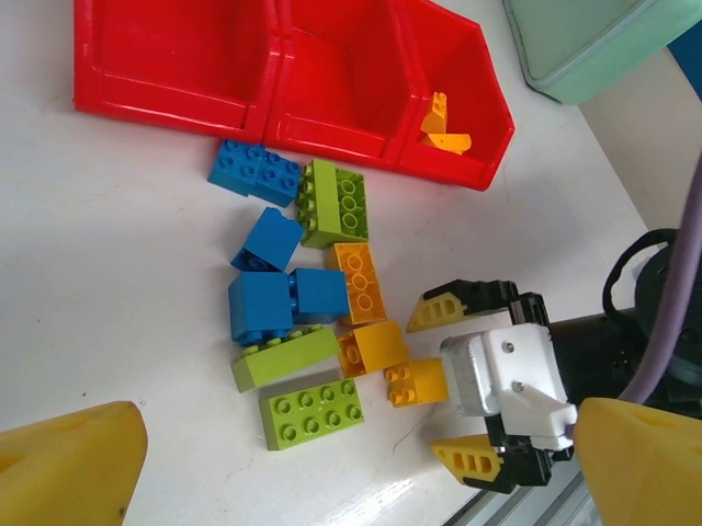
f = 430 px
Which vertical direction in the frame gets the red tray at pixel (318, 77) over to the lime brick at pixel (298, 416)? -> down
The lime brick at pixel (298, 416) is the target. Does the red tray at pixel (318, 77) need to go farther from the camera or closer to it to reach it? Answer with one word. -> closer
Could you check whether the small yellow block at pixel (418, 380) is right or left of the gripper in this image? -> right
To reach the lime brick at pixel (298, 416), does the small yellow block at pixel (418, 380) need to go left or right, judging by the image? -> left
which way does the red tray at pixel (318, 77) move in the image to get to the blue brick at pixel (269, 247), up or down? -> down
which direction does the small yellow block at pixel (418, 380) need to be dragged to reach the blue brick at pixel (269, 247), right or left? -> left
